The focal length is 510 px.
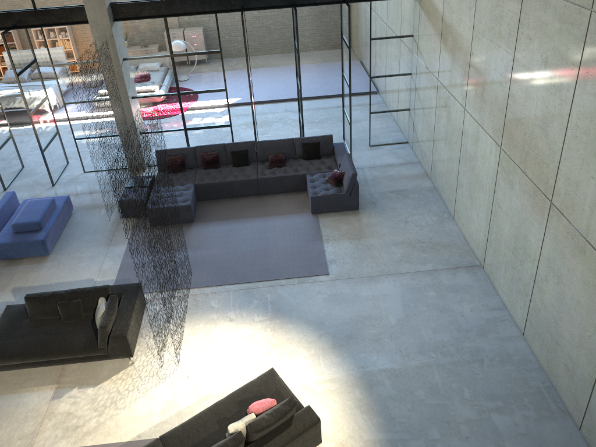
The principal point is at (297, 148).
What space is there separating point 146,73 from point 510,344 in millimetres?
8621

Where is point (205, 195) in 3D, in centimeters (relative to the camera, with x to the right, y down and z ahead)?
(-194, 98, 1066)

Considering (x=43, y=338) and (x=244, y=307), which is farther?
(x=244, y=307)

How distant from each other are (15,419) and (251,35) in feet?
48.1

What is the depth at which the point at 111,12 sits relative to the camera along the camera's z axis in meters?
10.4

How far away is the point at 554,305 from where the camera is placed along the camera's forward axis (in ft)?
20.6

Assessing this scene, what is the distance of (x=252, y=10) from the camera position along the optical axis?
10569mm

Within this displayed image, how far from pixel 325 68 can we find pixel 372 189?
7.50 metres

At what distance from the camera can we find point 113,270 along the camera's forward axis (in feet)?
29.3

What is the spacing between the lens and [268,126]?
13.7 metres

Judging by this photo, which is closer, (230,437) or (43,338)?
(230,437)

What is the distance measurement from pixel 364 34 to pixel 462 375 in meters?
12.0

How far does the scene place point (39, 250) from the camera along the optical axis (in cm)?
928

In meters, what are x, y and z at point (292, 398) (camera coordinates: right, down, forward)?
(-0.06, 2.79, 5.71)

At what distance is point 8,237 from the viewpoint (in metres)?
9.32

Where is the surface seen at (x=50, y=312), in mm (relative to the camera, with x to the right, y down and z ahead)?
(-3589, 2381, 7418)

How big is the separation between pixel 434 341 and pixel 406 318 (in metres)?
0.54

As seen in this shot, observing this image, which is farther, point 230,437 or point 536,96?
point 536,96

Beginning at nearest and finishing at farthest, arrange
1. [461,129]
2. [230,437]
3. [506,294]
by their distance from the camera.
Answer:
[230,437]
[506,294]
[461,129]

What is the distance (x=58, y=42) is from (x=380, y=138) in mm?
7470

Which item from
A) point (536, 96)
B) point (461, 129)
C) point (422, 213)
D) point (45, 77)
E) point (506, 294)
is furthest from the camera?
point (45, 77)

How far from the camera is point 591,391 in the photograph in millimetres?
5647

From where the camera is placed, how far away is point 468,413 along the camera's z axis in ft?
20.5
